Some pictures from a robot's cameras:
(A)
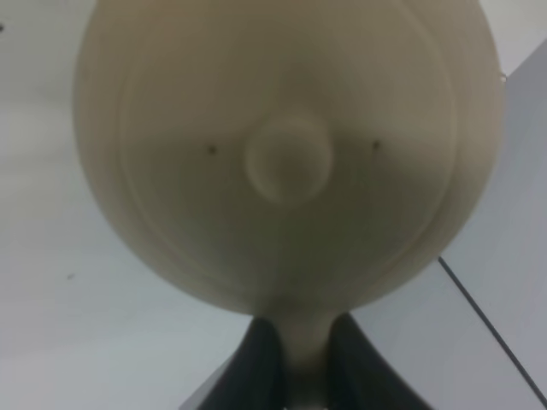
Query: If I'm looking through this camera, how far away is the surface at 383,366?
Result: Looks like 9.2 centimetres.
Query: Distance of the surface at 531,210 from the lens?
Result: Its depth is about 44.3 centimetres.
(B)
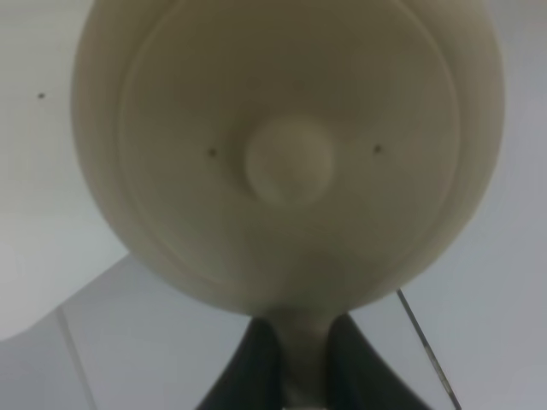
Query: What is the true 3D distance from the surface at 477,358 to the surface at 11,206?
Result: 39.7 centimetres
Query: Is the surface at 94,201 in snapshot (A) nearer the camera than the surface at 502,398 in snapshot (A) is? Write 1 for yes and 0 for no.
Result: 1
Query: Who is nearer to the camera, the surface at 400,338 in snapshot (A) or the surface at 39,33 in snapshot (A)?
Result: That's the surface at 39,33 in snapshot (A).
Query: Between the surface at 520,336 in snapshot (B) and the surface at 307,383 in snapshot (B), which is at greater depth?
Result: The surface at 520,336 in snapshot (B).
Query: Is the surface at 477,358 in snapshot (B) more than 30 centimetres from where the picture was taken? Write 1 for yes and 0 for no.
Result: 1
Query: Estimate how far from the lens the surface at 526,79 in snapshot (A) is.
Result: About 40.9 centimetres.
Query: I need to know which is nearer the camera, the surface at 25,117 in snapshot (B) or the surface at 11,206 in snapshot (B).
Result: The surface at 25,117 in snapshot (B) is in front.
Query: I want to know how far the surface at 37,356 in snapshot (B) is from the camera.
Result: Approximately 64.5 centimetres.
